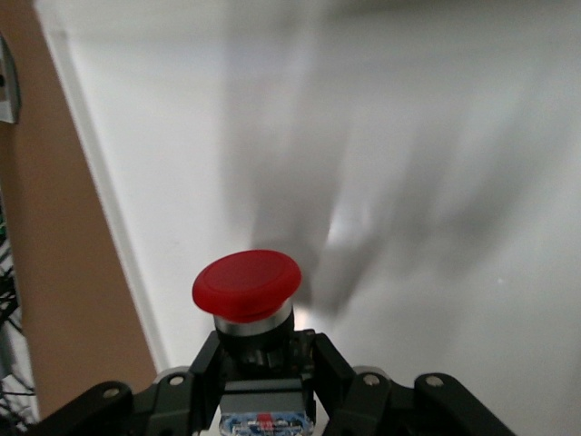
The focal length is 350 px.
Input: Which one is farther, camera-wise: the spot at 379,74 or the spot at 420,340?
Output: the spot at 420,340
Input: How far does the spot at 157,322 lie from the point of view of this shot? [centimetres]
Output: 20.9 cm
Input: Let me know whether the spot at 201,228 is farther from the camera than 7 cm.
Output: yes
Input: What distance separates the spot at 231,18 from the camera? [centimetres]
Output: 13.5 cm
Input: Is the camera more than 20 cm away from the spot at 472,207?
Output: no
